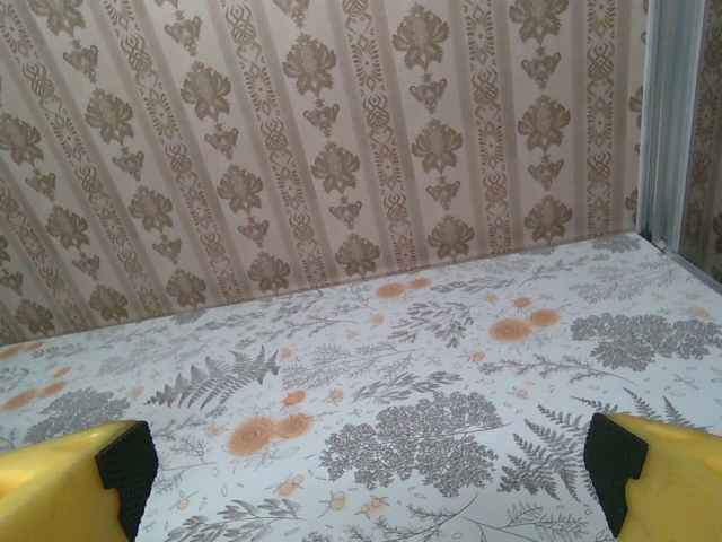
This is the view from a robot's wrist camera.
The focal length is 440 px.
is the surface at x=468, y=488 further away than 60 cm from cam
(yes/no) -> no
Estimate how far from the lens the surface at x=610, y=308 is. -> It's 46.4 cm away.
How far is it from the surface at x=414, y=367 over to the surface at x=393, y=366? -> Just about 2.3 cm.
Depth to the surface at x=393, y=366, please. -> Approximately 46.1 cm.
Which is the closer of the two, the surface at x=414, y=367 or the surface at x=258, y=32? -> Should be the surface at x=414, y=367.
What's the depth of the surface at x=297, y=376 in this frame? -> 48.0 cm.
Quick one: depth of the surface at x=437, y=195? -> Maybe 62.7 cm.
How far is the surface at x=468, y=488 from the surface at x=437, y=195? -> Around 40.7 cm, point to point.
